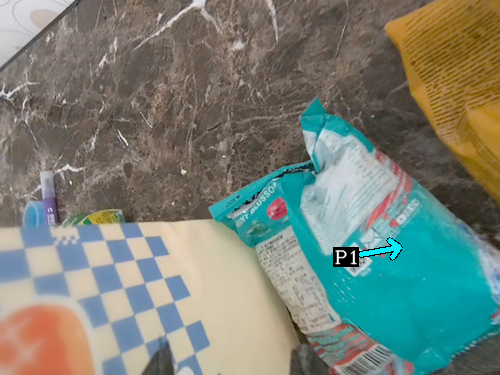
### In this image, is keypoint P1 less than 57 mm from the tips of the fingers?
no

